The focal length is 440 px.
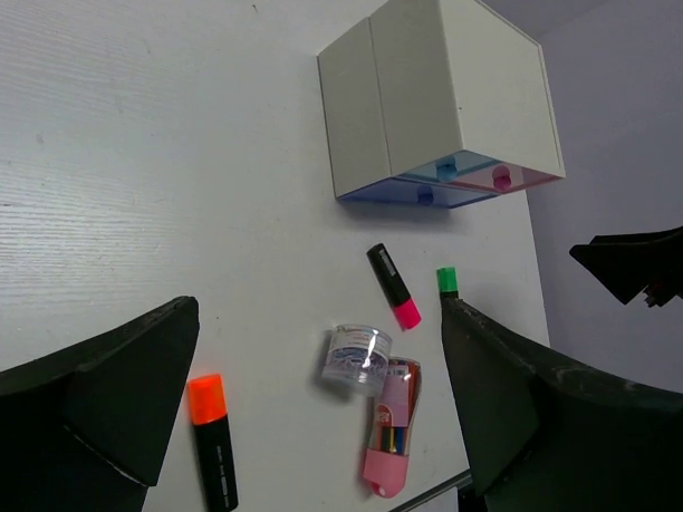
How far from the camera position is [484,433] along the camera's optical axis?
10.7 cm

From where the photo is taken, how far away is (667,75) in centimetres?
72.1

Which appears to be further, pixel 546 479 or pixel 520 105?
pixel 520 105

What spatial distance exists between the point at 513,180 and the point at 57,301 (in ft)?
1.485

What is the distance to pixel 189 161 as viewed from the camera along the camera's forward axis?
14.56 inches

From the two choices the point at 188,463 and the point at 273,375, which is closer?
the point at 188,463

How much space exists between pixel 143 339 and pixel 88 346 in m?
0.013

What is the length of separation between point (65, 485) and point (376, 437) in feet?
1.298

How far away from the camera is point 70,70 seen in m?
0.317

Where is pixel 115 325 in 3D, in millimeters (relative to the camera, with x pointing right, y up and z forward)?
(-162, -50, 309)

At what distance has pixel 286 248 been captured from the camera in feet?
1.393

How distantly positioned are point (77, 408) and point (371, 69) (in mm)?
429

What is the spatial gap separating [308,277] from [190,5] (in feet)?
0.905

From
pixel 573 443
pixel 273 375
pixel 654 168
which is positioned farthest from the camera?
pixel 654 168

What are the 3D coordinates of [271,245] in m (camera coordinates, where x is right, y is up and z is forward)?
(-0.066, 0.009, 0.413)

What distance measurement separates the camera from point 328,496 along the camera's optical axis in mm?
409

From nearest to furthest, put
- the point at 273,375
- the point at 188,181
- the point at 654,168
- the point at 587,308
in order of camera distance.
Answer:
the point at 188,181
the point at 273,375
the point at 654,168
the point at 587,308

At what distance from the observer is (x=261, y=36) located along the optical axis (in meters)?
0.449

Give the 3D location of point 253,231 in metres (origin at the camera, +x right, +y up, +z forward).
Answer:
(-0.081, 0.023, 0.403)

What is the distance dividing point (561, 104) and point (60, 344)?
89.3 cm

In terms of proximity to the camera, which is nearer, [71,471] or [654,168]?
[71,471]

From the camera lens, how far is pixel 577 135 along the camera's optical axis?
817 millimetres

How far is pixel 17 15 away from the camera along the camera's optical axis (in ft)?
0.985
